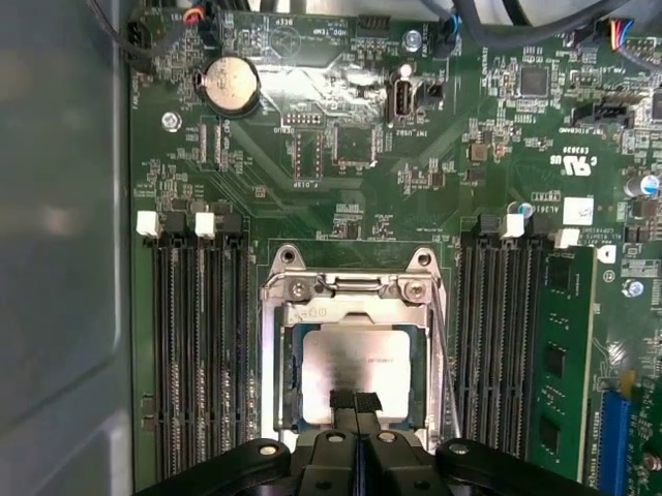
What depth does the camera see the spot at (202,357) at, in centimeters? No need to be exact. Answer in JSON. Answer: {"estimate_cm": 17}
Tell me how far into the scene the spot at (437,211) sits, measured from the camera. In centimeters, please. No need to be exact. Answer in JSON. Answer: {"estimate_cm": 17}
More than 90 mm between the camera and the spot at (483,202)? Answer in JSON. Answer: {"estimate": true}
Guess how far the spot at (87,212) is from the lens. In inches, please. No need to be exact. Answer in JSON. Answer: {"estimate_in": 5}
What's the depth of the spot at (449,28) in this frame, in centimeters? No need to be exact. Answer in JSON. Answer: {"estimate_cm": 15}
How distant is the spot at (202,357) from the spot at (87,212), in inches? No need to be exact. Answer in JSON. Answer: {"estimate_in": 3}
